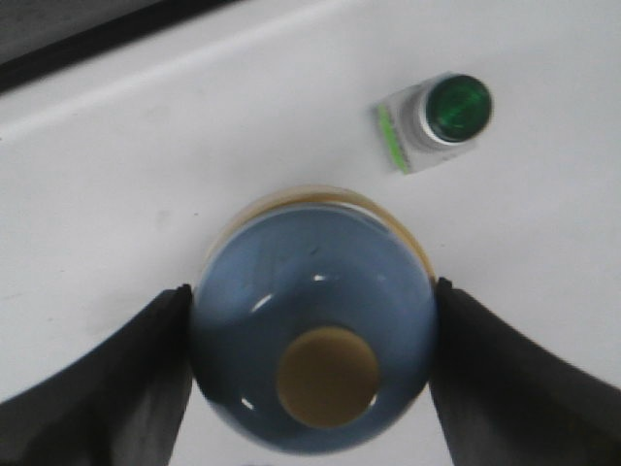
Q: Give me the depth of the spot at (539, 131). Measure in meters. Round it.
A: 0.26 meters.
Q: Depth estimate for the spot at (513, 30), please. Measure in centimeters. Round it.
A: Somewhere near 25 centimeters.
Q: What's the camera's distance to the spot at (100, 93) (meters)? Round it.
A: I'd estimate 0.24 meters.
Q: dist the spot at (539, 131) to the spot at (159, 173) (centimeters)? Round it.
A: Roughly 20 centimeters.
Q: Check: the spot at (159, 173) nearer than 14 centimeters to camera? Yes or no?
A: no
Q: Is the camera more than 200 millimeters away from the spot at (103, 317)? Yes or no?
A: yes
